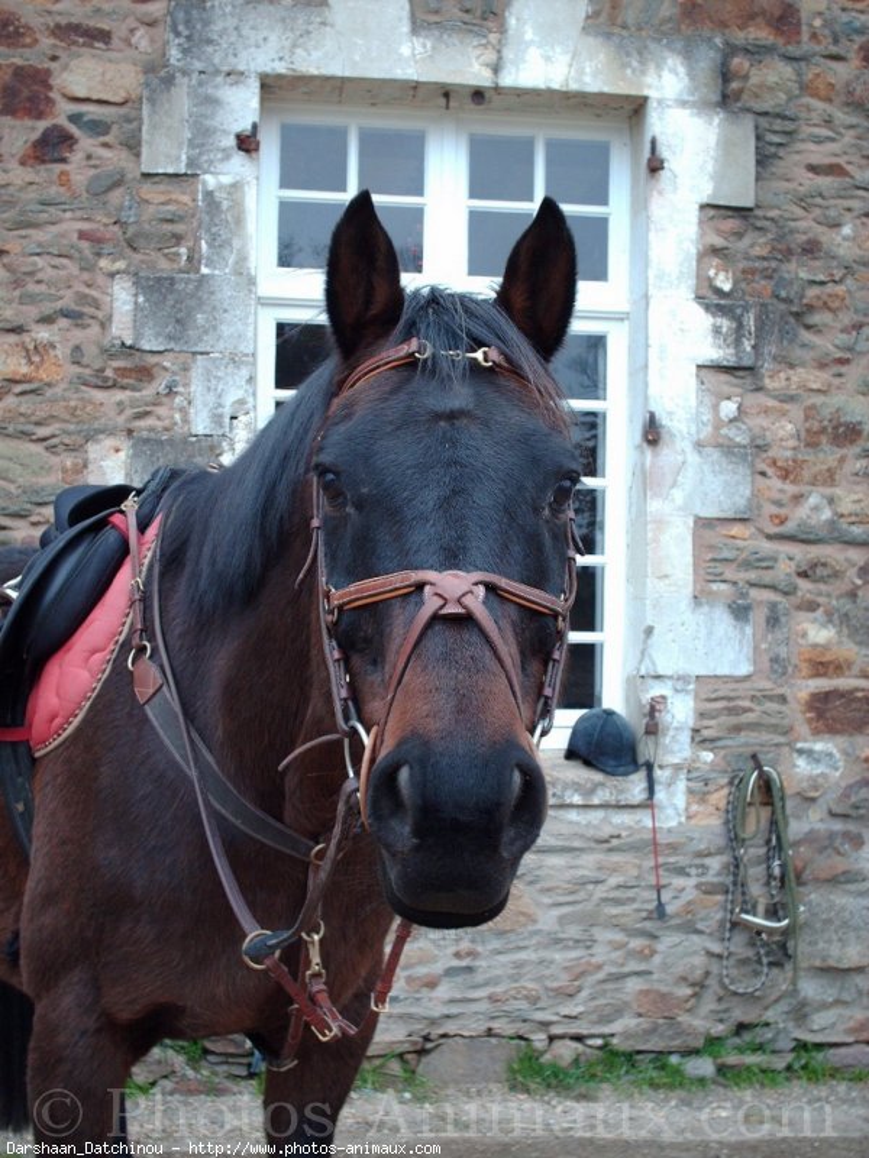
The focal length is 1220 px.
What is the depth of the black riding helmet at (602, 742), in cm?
508.2
